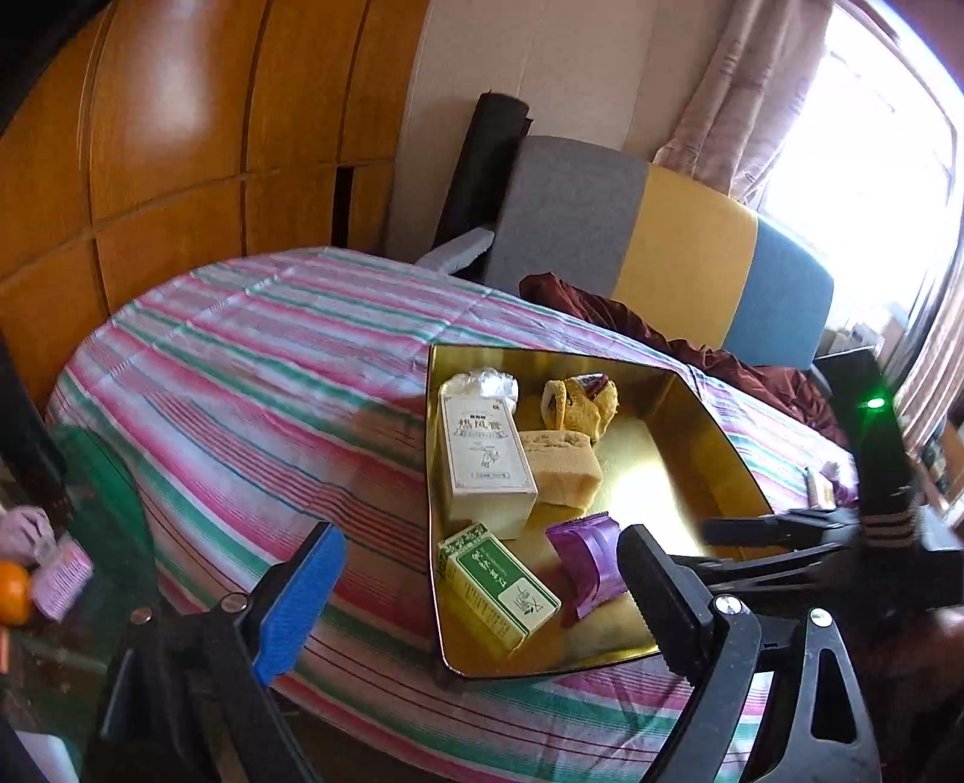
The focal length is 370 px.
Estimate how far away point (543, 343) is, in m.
0.476
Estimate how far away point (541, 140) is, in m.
0.859
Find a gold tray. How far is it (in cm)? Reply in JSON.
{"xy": [693, 482], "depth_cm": 32.4}
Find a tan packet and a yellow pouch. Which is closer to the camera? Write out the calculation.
Tan packet: pixel (564, 467), depth ≈ 26.1 cm
Yellow pouch: pixel (582, 397), depth ≈ 32.5 cm
Compare the depths: 26.1 < 32.5
Answer: tan packet
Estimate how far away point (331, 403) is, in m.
0.325
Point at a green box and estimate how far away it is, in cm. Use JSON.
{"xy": [500, 587], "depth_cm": 18.6}
